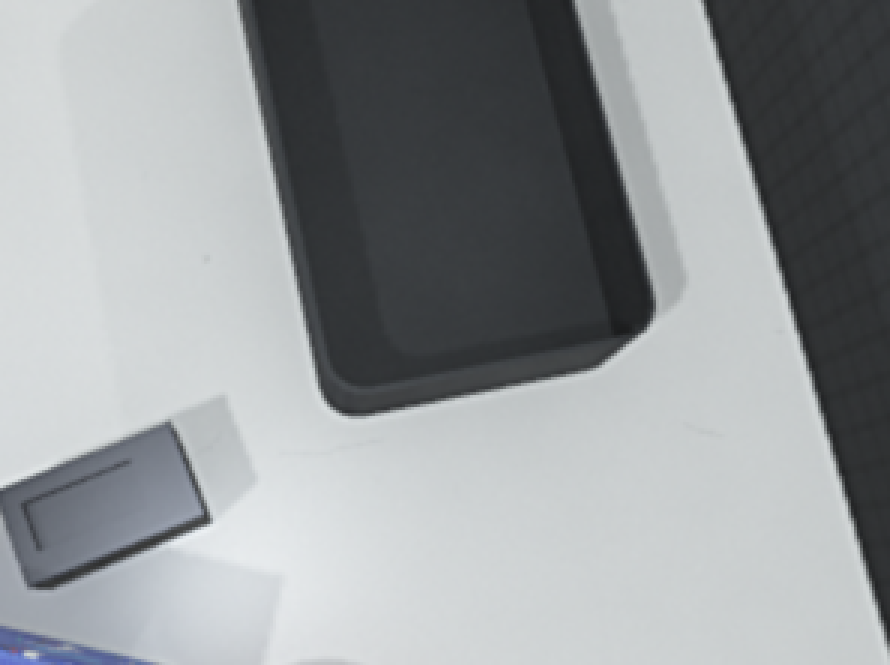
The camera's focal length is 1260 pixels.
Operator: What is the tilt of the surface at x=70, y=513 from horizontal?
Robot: 0°
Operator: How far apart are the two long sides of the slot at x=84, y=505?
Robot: 1.8 cm
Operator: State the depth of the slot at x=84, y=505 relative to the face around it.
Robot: 0.6 cm
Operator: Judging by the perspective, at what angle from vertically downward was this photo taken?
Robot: 14°
